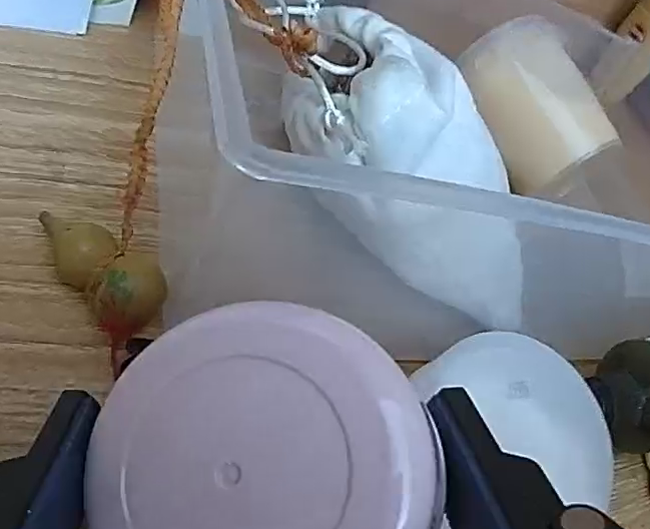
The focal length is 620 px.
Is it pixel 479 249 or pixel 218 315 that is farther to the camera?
pixel 479 249

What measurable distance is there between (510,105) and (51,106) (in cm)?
17.8

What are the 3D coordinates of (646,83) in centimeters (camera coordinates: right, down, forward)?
(17.8, -9.6, 29.4)

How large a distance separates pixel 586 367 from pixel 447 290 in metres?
0.11

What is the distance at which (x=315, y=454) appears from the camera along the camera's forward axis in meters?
0.09

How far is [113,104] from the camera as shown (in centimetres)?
20.3

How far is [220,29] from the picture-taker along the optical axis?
12.2 centimetres

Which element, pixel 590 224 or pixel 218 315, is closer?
pixel 218 315

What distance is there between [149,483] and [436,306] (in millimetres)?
93

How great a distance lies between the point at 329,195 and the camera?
11.2 centimetres

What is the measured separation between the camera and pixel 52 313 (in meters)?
0.15

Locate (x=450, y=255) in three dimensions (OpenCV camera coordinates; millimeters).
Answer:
(29, -2, 138)

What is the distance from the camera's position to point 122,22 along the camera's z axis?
233mm

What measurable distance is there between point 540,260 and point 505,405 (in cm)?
3.7

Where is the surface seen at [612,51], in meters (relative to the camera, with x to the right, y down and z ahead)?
(0.160, -0.114, 0.299)

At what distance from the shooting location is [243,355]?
96 millimetres

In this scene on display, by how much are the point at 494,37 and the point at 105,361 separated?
0.20 m

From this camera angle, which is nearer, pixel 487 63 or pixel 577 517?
pixel 577 517

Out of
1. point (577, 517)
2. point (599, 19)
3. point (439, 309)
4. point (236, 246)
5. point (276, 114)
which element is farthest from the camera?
point (599, 19)

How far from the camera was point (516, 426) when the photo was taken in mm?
145

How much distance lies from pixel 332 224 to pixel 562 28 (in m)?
0.23

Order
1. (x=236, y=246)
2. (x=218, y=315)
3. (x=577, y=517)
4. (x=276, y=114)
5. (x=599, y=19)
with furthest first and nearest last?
(x=599, y=19) > (x=276, y=114) > (x=236, y=246) > (x=218, y=315) > (x=577, y=517)

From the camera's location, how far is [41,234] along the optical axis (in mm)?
159
